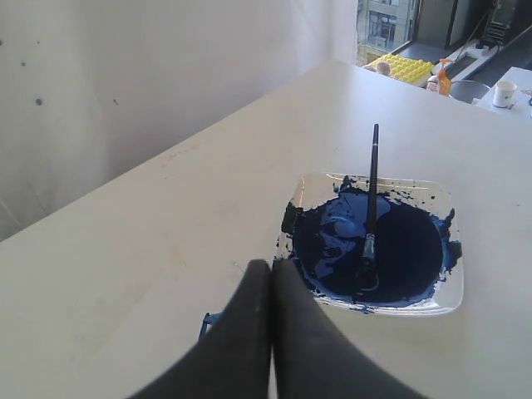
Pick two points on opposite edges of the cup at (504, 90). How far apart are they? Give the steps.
True size ≈ 10.9 cm
Opposite edges: (502, 108), (506, 81)
Apparent size = √((506 - 502)² + (108 - 81)²) = 27 px
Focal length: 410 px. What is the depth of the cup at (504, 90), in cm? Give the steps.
Depth = focal length × true size / apparent size = 410 × 10.9 / 27 = 165.5 cm
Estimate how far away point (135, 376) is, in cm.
46.5
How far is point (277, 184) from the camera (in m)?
0.688
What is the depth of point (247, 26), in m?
0.876
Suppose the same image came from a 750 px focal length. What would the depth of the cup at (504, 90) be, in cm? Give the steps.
Depth = focal length × true size / apparent size = 750 × 10.9 / 27 = 302.8 cm
